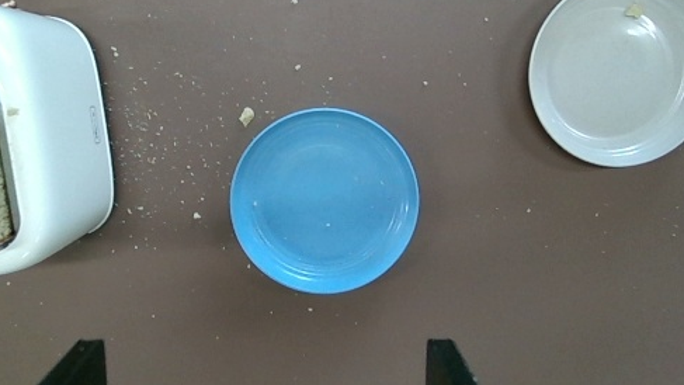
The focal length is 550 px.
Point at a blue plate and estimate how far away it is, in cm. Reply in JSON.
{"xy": [323, 198], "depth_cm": 58.9}
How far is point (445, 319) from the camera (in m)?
0.610
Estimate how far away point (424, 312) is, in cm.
60.9
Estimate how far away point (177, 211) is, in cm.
59.5
